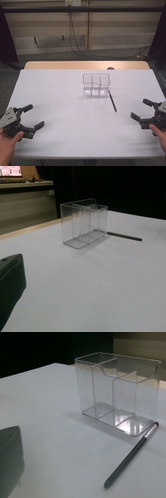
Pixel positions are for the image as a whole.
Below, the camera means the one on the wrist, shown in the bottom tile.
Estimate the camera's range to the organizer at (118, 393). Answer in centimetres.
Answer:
Around 27.5 cm
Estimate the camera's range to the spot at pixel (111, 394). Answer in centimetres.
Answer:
Around 28.7 cm
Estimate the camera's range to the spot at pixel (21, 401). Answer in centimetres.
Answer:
Around 45.3 cm
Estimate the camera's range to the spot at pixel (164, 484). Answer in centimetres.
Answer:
Around 20.6 cm
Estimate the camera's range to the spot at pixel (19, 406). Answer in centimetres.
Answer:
Around 42.8 cm
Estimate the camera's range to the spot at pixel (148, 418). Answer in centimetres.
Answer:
Around 29.2 cm
